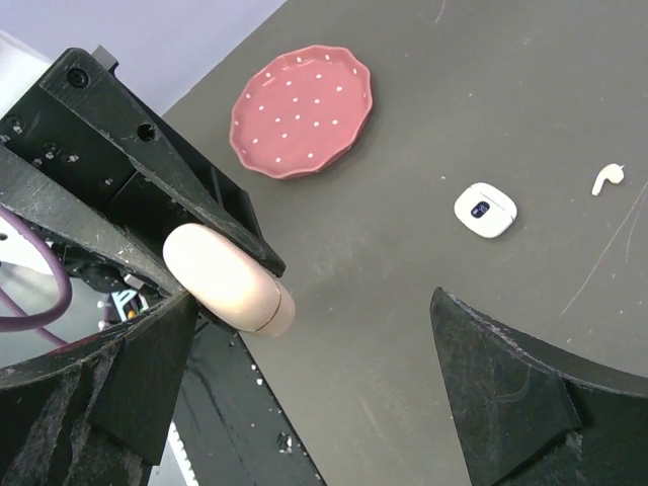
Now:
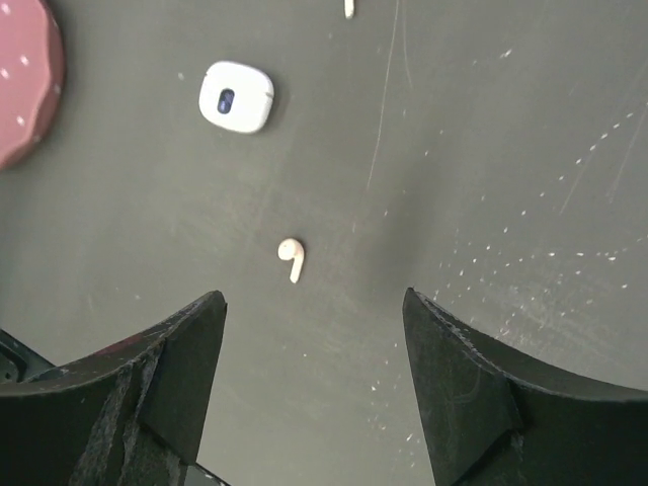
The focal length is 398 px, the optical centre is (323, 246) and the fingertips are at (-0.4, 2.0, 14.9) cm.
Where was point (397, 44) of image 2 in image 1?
[625, 227]
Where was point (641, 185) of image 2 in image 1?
out of view
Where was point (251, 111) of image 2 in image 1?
[495, 224]
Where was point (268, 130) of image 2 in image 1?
[497, 241]
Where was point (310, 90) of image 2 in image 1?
[541, 229]
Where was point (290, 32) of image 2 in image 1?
[541, 186]
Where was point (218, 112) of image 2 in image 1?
[469, 214]
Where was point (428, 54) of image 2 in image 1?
out of view
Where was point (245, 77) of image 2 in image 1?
[501, 201]
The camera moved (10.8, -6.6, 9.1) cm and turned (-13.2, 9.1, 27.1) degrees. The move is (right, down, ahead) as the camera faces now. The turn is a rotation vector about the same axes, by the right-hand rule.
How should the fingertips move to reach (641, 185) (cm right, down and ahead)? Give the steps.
Match in image 1: out of view, so can't triangulate
Depth by eye ~ 23.3 cm
Right of the camera ~ 18.9 cm
Down from the camera ~ -3.6 cm
Offset = (right, down, depth) - fingertips = (18.9, -3.6, 23.3) - (-0.4, 2.0, 14.9) = (19.3, -5.6, 8.4) cm
Between the fingers? no
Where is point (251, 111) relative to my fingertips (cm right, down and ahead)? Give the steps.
Match in image 1: (495, 224)
Lens distortion: small
Corrected for the turn = (495, 224) rotated by (13.2, -9.1, -27.1) degrees = (384, 72)
Shift in x = 384 - 251 = 133 px
Pixels from centre = 384 - 323 = 61 px
Depth = (focal length * move right - pixels from centre * move ahead) / shift = (398 * 10.8 - 61 * 9.1) / 133 = (4298.4 - 555.1) / 133 = 3743.3 / 133 = 28.1 cm
Right of the camera = (x - centre x) * depth / focal length = (251 - 323) * 28.1 / 398 = -5.1 cm
Down from the camera = (y - centre y) * depth / focal length = (111 - 246) * 28.1 / 398 = -9.5 cm
Offset = (right, down, depth) - fingertips = (-5.1, -9.5, 28.1) - (-0.4, 2.0, 14.9) = (-4.7, -11.5, 13.2) cm
Between the fingers? no
